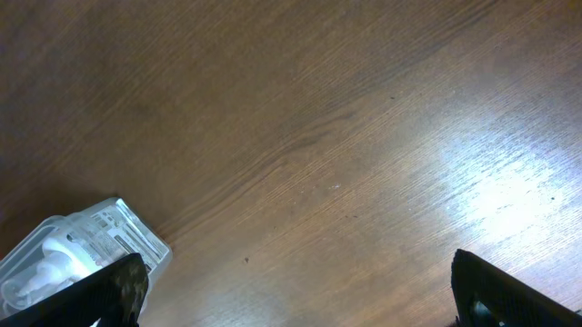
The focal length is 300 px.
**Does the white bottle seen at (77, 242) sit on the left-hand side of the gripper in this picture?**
Yep

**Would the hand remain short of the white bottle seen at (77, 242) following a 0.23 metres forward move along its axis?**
Nope

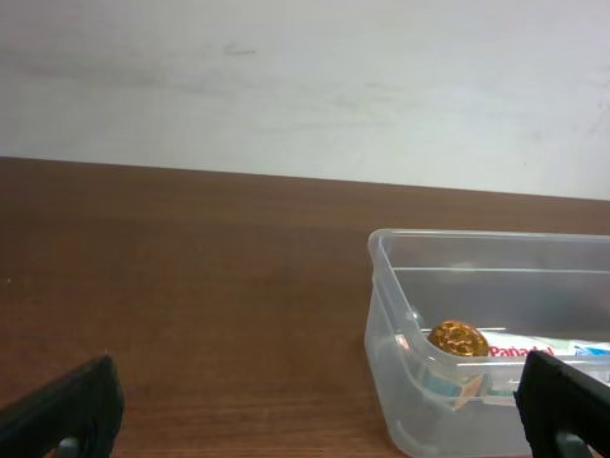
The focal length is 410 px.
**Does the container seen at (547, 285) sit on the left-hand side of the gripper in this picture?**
Nope

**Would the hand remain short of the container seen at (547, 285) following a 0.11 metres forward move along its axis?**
Yep

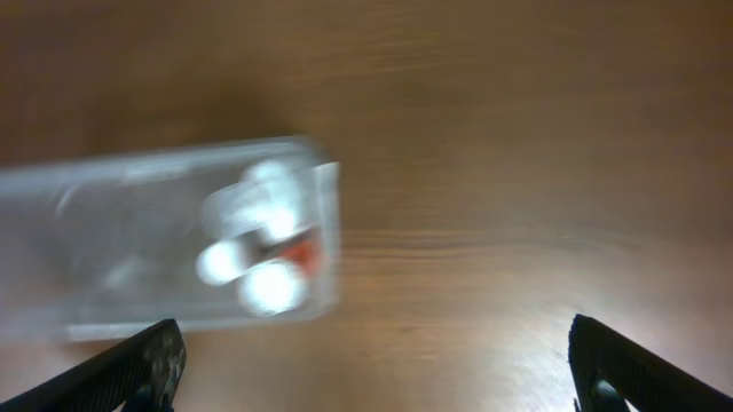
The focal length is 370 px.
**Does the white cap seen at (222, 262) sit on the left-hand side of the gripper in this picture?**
Yep

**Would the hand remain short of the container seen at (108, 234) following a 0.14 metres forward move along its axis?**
Yep

